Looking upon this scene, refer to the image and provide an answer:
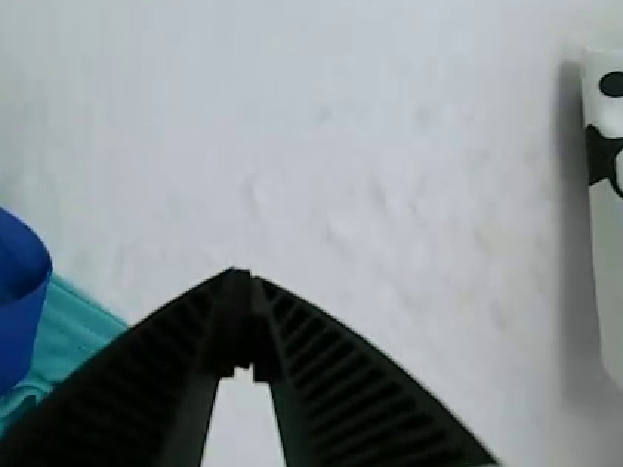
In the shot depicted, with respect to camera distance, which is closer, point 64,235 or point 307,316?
point 307,316

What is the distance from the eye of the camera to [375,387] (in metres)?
0.100

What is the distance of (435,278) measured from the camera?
0.879 ft

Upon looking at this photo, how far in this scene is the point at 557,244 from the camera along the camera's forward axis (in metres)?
0.267

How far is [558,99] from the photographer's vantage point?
0.264 m

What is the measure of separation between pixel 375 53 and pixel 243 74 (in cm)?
5.3

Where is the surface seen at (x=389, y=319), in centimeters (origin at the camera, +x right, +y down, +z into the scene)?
(3.1, 3.4, 26.9)

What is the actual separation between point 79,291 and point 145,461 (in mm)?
195

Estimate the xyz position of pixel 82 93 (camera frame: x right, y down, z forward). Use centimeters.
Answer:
(-9.2, -5.6, 26.4)

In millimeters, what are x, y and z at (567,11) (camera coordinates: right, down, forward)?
(100, -87, 262)

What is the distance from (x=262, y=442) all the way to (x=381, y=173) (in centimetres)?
11.7

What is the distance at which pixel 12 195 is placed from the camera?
0.265 m

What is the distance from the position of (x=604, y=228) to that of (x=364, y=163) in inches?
3.69

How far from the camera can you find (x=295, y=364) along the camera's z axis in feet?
0.347

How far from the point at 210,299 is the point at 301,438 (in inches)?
1.47

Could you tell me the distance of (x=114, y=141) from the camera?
10.42 inches

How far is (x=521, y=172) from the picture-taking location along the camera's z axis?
0.266m

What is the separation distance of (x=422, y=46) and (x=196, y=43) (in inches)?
3.55

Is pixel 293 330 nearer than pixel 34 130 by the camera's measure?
Yes

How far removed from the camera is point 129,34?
263mm

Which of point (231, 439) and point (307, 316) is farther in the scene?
point (231, 439)
